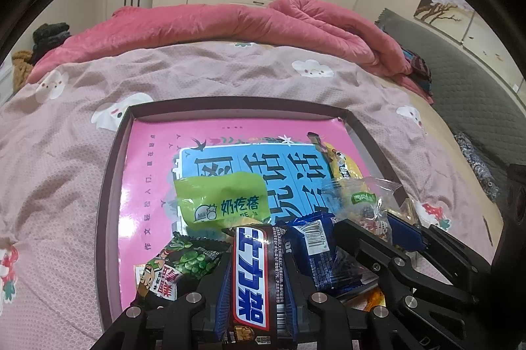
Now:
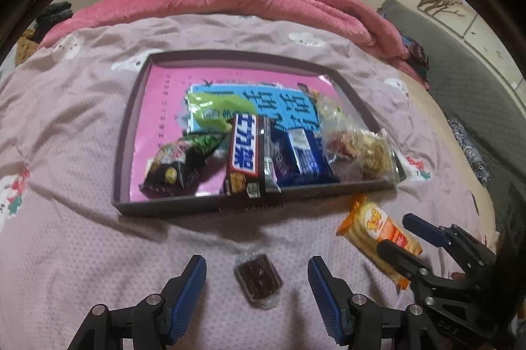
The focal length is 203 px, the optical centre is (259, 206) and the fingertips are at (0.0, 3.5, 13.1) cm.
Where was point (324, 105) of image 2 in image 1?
[341, 166]
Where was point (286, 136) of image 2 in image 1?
[300, 237]
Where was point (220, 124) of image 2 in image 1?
[217, 226]
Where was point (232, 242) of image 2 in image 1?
out of view
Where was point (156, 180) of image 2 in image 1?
[147, 305]
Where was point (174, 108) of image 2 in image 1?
[161, 188]
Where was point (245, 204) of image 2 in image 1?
out of view
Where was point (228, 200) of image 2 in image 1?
[233, 347]
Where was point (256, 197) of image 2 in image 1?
[267, 343]
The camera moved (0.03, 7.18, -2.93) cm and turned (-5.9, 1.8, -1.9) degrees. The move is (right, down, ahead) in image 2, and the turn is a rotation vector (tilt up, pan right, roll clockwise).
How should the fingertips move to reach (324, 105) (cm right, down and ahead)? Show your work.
In image 1: (341, 166)
Lens distortion: too large to triangulate
Depth by eye ≈ 23.2 cm
Right of the camera ≈ 8.5 cm
Down from the camera ≈ -13.3 cm
From the fingertips = (right, down, depth) - fingertips = (8.5, -13.3, 23.2) - (0.0, 3.5, 13.1) = (8.5, -16.8, 10.1) cm
Between the fingers? no
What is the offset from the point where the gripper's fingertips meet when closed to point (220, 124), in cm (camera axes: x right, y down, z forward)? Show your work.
In image 1: (217, 226)
Lens distortion: too large to triangulate
Depth by eye ≈ 16.7 cm
Right of the camera ≈ -3.4 cm
Down from the camera ≈ -7.3 cm
From the fingertips = (right, down, depth) - fingertips = (-3.4, -7.3, 16.7) - (0.0, 3.5, 13.1) = (-3.4, -10.8, 3.6) cm
Between the fingers? no
